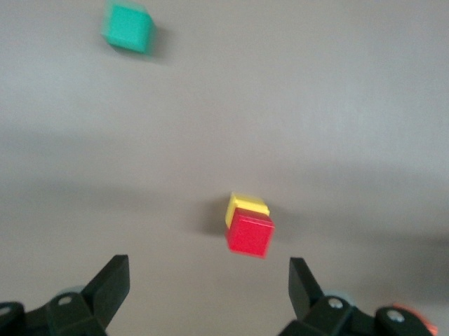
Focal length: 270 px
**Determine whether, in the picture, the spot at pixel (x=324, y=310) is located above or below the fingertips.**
Below

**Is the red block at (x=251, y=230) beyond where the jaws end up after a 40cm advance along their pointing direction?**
No

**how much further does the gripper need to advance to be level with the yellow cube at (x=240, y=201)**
25.1cm

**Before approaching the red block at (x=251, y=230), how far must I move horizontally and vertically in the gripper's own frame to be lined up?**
Right by 4.2cm / down by 3.0cm

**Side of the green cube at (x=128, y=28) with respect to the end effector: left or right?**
Left

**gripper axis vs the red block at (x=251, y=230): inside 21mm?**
No

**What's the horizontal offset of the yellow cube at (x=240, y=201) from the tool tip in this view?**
Right by 3.2cm

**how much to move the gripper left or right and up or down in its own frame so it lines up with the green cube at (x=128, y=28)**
Left by 11.7cm / up by 23.1cm

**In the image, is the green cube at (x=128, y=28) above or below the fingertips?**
Above

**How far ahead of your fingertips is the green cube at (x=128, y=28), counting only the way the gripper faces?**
20.7cm

